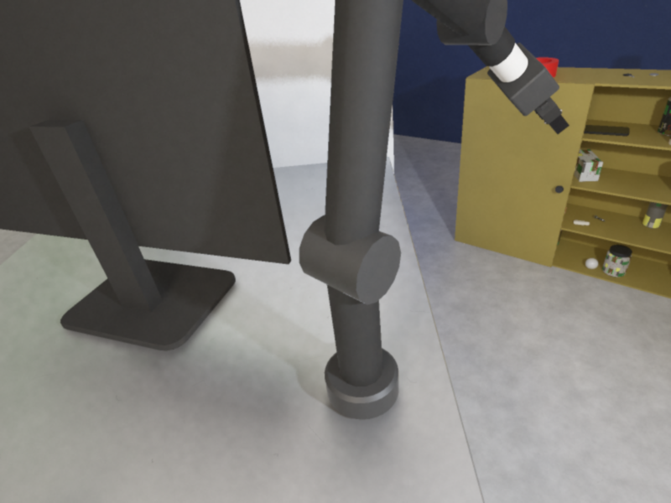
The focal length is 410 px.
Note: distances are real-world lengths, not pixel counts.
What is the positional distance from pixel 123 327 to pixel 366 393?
1.200 ft

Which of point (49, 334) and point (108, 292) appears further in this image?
point (108, 292)

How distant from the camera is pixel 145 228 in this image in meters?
0.537

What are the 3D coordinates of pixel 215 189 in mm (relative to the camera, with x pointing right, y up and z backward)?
(-134, 70, -460)

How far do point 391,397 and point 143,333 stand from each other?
350 mm

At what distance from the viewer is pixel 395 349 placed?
0.503 meters

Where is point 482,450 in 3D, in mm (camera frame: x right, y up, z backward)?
(385, -521, -1073)

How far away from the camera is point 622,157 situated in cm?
151.0

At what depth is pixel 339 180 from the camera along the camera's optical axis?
0.312 metres

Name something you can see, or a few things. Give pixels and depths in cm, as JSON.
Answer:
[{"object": "monitor", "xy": [137, 152], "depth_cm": 46.8}]

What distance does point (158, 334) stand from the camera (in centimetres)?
55.4

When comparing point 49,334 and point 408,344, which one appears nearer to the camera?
point 408,344

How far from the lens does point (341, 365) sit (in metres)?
0.418

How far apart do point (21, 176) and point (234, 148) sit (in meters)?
0.353

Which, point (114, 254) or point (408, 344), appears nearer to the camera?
point (408, 344)

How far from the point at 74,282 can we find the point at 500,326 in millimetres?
1267

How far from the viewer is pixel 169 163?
46.2cm

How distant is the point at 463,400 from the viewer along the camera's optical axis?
1.202 meters
